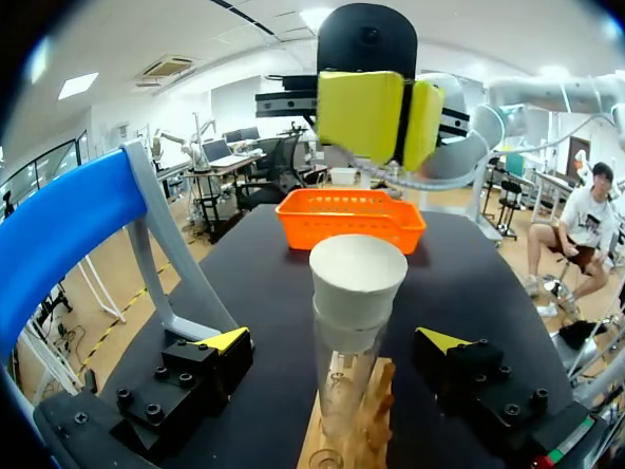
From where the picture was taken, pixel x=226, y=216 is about 2.440 m away.
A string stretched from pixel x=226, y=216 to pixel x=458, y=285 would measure 2.470 m.
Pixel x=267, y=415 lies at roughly 0.179 m from the camera.
